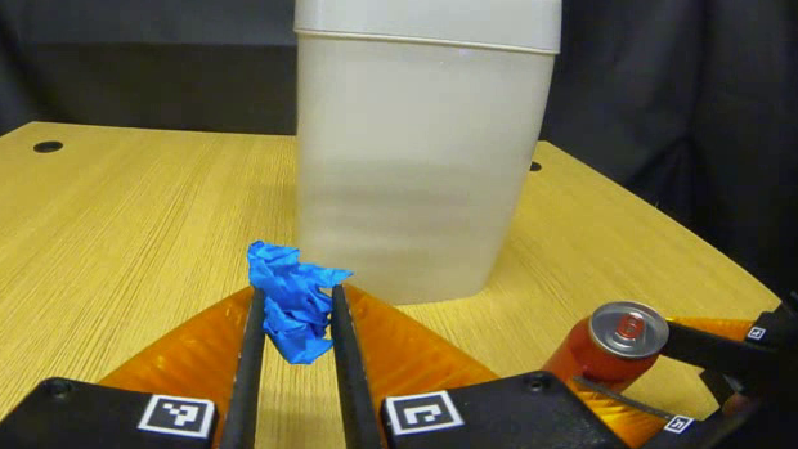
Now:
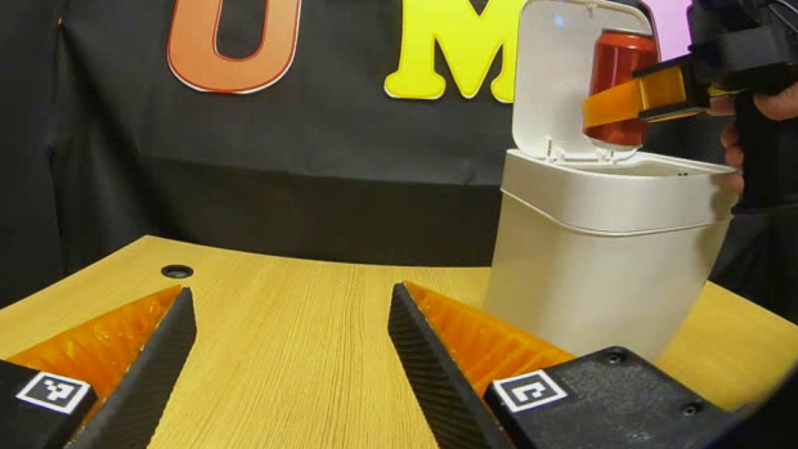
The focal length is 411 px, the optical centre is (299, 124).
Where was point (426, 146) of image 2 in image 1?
[280, 9]
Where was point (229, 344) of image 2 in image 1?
[66, 204]
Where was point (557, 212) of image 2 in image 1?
[299, 18]
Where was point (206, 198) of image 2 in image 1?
[80, 81]
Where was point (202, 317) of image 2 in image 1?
[53, 182]
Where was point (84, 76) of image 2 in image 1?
out of view
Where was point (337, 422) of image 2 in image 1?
[139, 261]
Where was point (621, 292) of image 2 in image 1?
[379, 104]
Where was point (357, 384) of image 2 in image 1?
[171, 228]
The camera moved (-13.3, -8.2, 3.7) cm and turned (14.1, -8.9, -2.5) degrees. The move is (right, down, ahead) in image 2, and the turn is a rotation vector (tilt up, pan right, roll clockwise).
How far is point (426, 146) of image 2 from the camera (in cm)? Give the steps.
Same point in image 1: (280, 9)
Lens distortion: too large to triangulate
Depth ≈ 67.7 cm
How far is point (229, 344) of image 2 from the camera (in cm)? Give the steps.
Same point in image 1: (66, 204)
Lens distortion: too large to triangulate
Depth ≈ 38.5 cm
